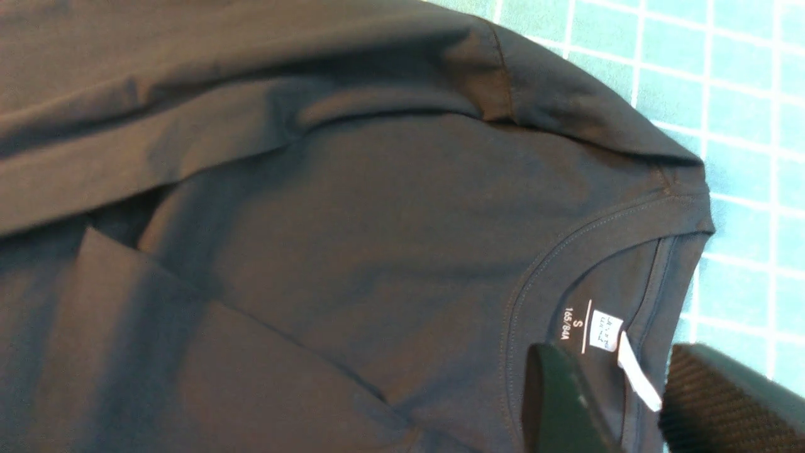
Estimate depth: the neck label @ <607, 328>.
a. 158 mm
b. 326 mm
b
